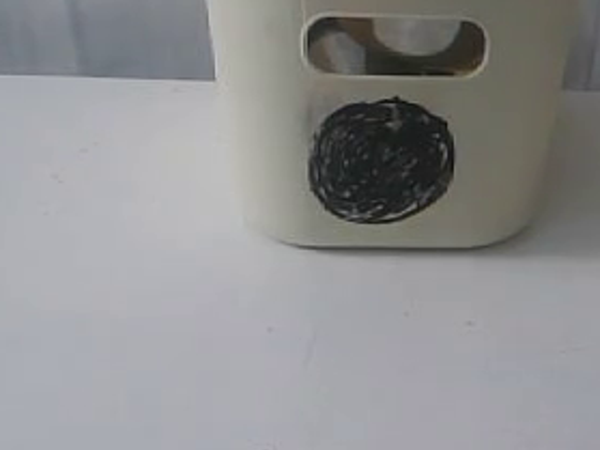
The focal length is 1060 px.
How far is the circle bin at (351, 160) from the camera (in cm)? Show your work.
Physical size ≈ 15.5 cm
Opposite edges: (216, 59), (566, 59)
Apparent size = 566 − 216 = 350 px
Distance = focal length × physical size / apparent size = 1060 × 15.5 / 350 = 46.9 cm
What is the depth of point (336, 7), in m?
0.434
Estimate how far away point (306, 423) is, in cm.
40.7
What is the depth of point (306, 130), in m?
0.470
